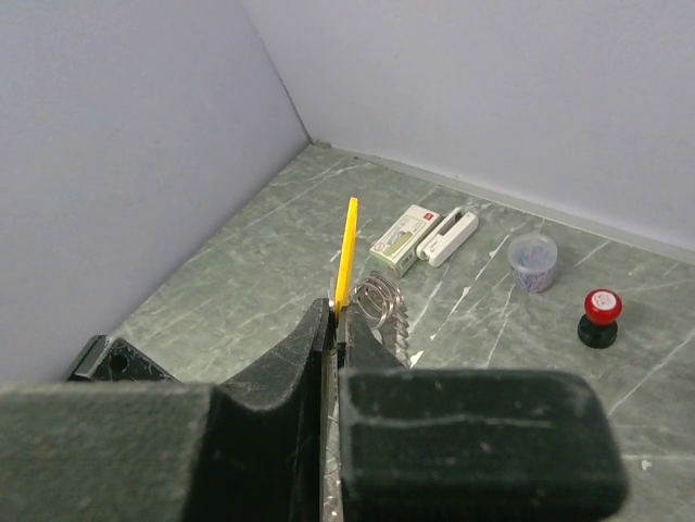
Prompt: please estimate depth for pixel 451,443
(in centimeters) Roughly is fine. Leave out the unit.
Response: 3

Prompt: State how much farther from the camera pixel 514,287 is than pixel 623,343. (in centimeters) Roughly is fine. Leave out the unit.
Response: 9

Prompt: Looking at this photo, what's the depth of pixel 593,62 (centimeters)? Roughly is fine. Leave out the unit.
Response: 46

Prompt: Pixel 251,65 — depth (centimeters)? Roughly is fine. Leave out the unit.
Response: 82

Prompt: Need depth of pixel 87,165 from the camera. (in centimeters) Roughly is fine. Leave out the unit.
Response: 67

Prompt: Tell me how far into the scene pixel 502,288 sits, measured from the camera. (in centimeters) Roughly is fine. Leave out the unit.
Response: 59

